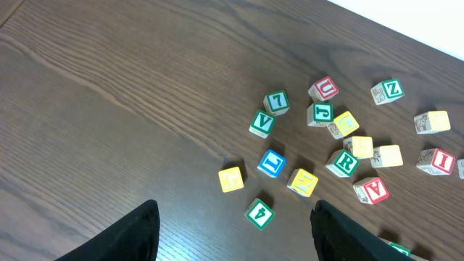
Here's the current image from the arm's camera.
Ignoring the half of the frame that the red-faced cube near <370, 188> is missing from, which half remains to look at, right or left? right
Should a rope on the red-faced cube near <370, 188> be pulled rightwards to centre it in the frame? no
